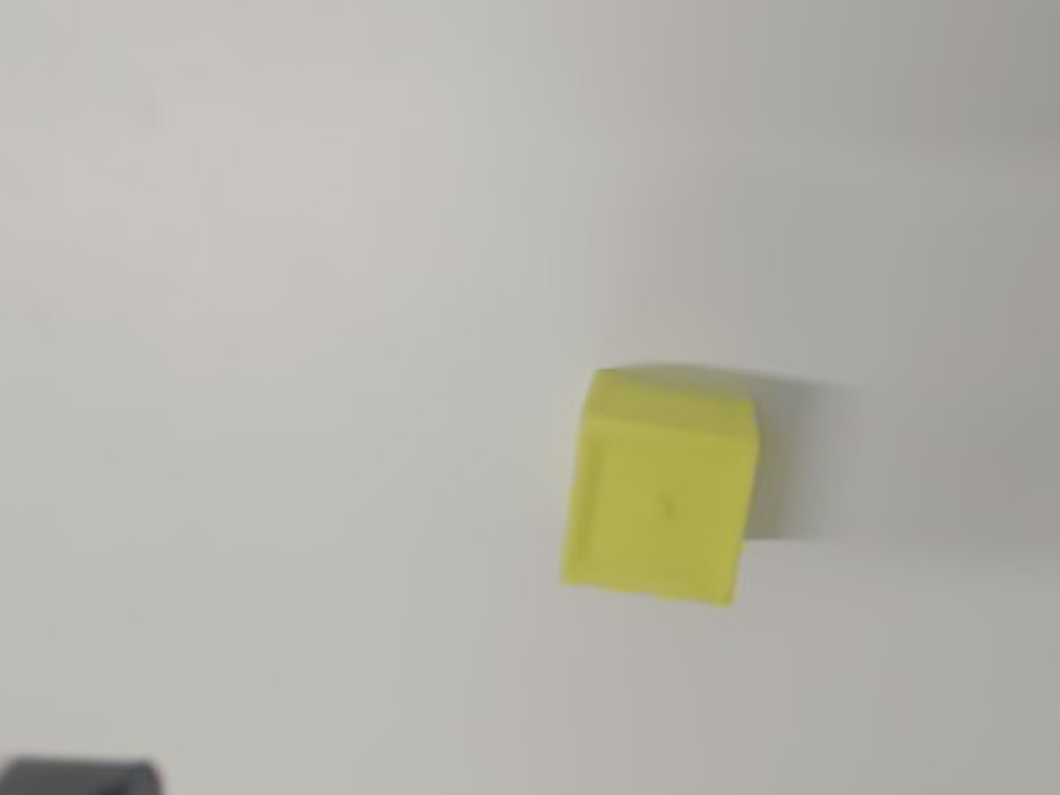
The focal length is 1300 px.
As far as I can tell, the small yellow cube is fifteen inches from the camera.
For the small yellow cube, the width is two inches.
